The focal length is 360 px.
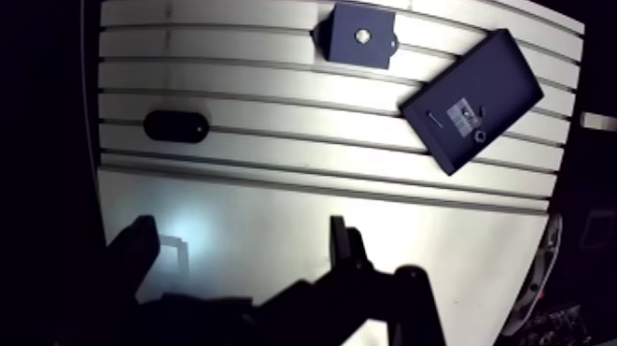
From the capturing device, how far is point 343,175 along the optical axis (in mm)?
541

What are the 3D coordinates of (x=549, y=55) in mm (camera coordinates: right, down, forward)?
(395, -195, 467)

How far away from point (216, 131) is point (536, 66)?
0.52 meters

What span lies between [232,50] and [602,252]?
2489 millimetres

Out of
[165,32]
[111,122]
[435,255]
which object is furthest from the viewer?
[435,255]

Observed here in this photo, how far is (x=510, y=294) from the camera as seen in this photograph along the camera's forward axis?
1.951ft

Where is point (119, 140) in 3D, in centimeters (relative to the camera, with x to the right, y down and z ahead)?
(-30.4, -5.4, 52.0)

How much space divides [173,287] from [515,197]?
63.0cm

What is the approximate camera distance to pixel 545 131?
0.51 m

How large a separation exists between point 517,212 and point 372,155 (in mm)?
285

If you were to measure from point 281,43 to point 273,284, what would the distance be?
0.39m

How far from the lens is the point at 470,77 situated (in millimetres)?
480

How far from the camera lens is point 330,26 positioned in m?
0.42

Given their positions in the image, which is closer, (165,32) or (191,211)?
(165,32)

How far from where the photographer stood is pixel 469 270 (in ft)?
1.89

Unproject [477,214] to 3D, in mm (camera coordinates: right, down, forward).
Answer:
(279, 67, 542)

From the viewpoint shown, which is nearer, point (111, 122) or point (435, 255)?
point (111, 122)

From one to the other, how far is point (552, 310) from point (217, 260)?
7.343 feet

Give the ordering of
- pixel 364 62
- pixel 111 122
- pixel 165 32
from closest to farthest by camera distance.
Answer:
pixel 364 62
pixel 165 32
pixel 111 122

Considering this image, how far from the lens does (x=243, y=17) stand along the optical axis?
1.520 ft

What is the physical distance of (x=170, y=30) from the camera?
0.47 meters

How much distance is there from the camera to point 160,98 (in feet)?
1.64

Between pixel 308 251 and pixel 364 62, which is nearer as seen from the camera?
pixel 364 62
